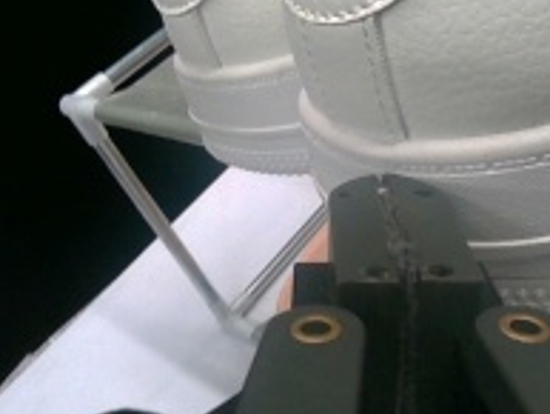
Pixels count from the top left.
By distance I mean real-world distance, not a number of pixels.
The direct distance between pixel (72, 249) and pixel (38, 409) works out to 85.0cm.
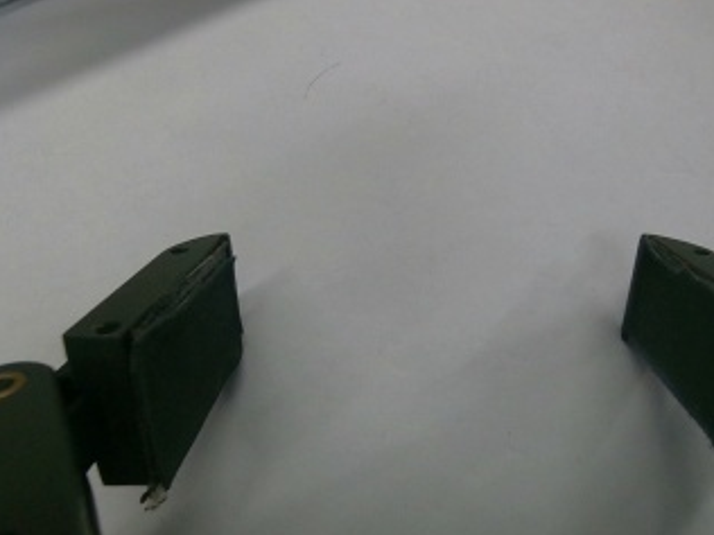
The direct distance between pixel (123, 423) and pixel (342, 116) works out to 9.1cm.
